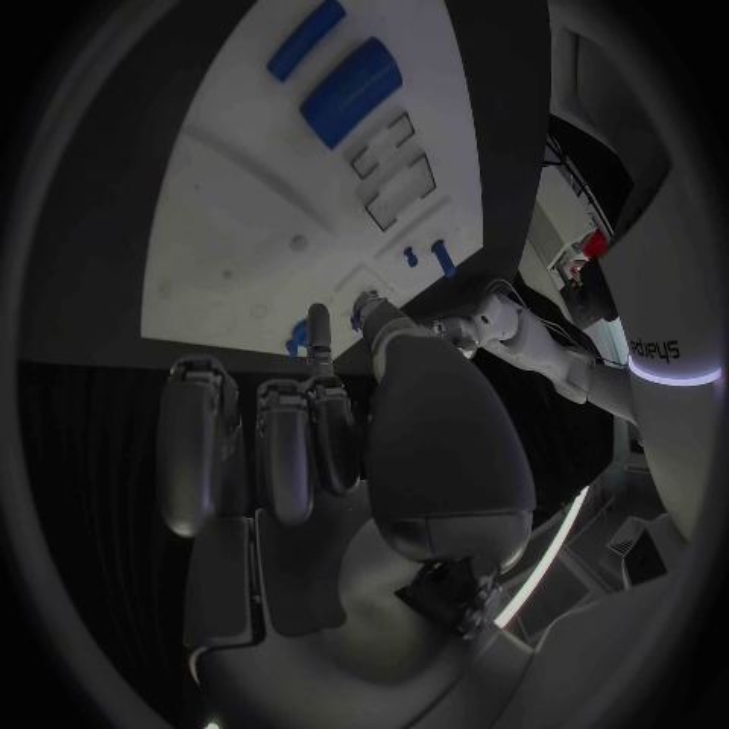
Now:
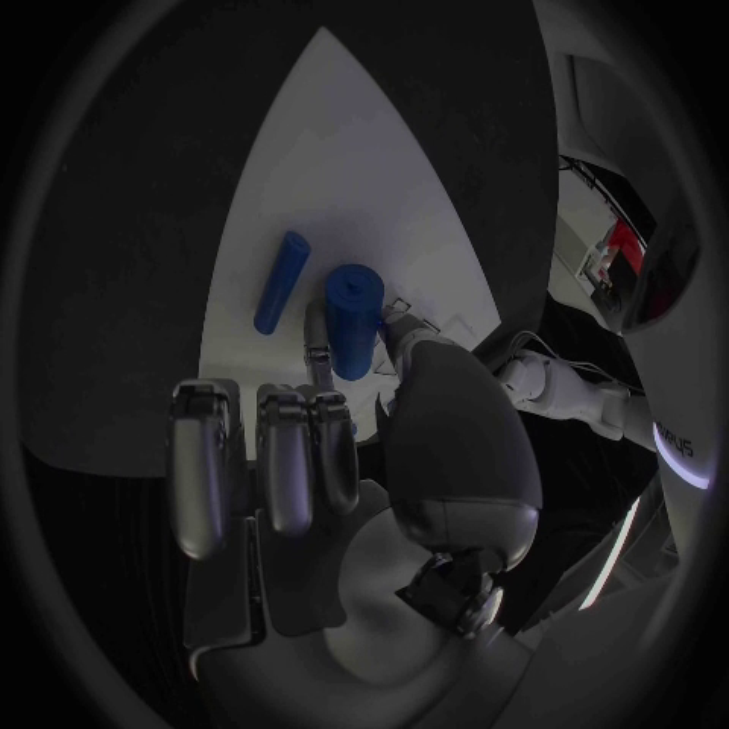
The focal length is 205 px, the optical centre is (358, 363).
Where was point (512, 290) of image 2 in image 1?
[499, 210]
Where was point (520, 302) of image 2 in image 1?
[502, 235]
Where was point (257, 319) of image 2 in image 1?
[273, 64]
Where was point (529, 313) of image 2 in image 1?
[507, 259]
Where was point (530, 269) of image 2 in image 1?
[517, 196]
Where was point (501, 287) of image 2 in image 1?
[490, 197]
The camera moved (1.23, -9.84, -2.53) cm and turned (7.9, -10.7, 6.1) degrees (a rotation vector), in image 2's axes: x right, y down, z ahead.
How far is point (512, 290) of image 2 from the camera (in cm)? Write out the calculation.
Same point in image 1: (499, 210)
Lens distortion: too large to triangulate
Estimated depth ≈ 25.2 cm
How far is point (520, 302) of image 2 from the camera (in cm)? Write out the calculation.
Same point in image 1: (502, 235)
Lens distortion: too large to triangulate
Estimated depth ≈ 30.1 cm
